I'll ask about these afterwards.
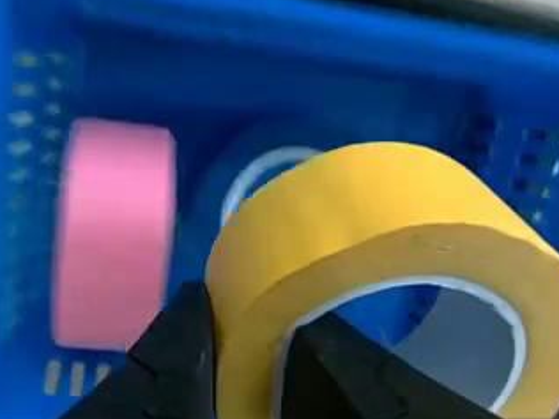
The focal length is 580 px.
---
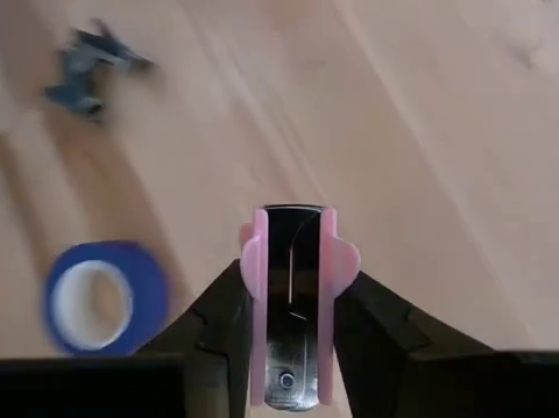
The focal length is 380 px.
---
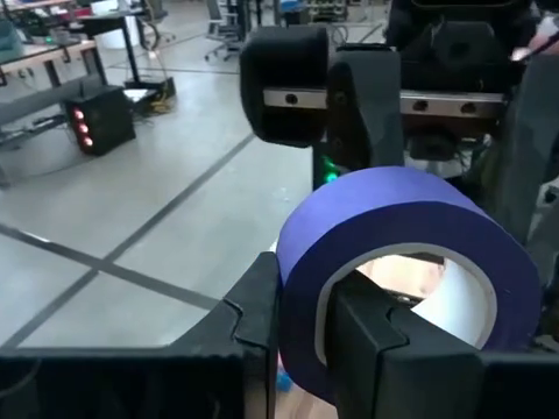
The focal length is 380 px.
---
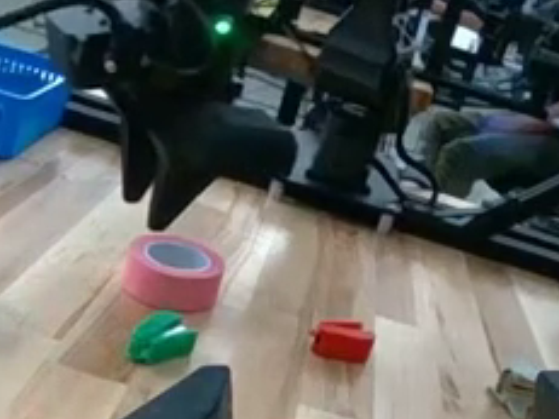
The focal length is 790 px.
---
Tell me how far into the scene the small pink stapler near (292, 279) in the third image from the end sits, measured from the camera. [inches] approx. 3.5 inches
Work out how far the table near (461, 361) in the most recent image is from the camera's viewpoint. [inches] approx. 22.0 inches
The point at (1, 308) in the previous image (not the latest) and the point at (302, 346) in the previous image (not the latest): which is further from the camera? the point at (1, 308) in the previous image (not the latest)
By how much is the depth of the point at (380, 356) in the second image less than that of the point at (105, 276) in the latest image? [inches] 18.4 inches
